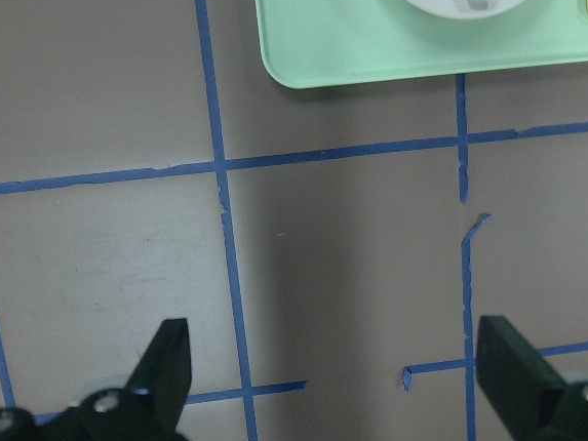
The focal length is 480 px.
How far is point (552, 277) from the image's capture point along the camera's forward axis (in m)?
0.502

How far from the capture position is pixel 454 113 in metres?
0.462

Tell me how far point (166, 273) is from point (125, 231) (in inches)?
2.21

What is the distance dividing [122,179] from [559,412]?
0.420 meters

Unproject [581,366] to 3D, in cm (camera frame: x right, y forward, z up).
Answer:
(31.5, 52.5, -16.1)

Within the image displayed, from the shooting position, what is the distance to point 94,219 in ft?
1.492

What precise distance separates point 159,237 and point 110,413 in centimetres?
37.9

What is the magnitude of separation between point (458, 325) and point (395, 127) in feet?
0.715

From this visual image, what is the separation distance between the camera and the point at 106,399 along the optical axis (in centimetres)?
10.0

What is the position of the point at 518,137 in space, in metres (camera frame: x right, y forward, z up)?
(0.222, 0.471, 0.082)

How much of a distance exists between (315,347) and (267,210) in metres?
0.151

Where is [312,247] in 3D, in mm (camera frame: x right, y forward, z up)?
(18, 477, -27)

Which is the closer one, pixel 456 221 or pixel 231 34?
pixel 231 34

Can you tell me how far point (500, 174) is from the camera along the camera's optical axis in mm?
477

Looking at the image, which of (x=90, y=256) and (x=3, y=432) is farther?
(x=90, y=256)

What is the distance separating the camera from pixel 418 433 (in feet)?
1.723

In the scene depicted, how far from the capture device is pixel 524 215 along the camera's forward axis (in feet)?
1.597

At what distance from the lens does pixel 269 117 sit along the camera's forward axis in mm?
450

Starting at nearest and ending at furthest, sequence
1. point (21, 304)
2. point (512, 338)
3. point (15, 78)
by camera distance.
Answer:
point (512, 338)
point (15, 78)
point (21, 304)

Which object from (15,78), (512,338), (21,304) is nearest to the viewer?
(512,338)

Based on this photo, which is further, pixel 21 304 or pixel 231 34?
pixel 21 304

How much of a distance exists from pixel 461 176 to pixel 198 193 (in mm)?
258

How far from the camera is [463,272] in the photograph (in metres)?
0.494
